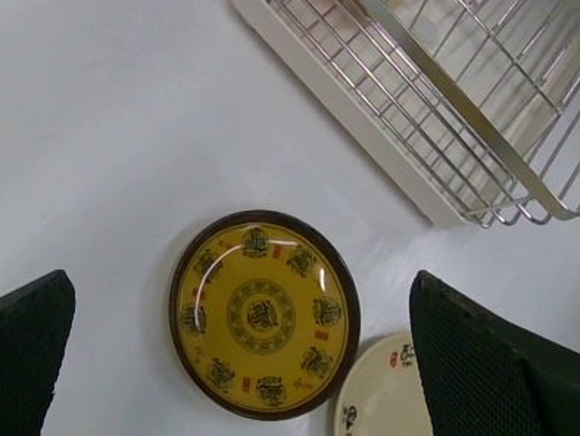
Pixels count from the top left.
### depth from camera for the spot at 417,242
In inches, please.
20.3 in.

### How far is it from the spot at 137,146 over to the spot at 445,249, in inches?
11.2 in.

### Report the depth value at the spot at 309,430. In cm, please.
42.1 cm.

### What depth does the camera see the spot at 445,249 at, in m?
0.529 m.

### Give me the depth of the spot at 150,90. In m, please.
0.441 m.

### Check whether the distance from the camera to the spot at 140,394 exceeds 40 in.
No.

